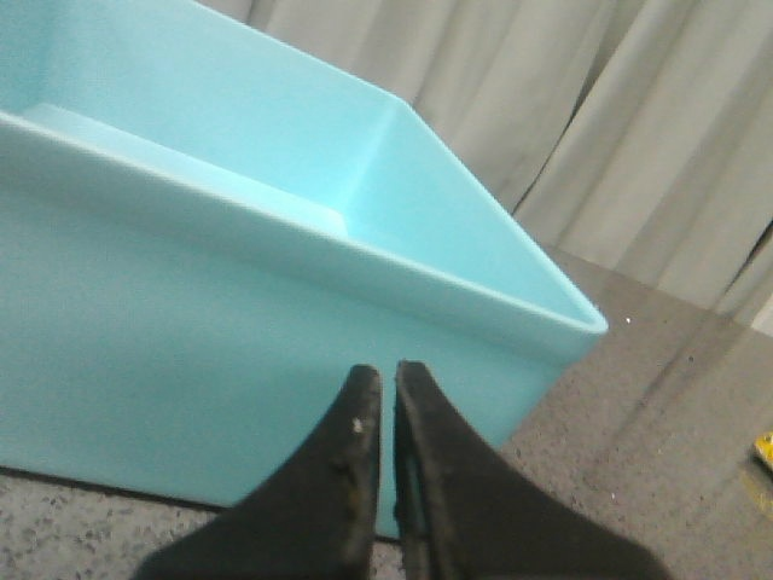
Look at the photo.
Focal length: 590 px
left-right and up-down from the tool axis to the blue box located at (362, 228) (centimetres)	left 1.2, down 4.9
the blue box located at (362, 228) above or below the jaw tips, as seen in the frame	above
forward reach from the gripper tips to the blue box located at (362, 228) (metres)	0.298
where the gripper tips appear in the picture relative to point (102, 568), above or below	above
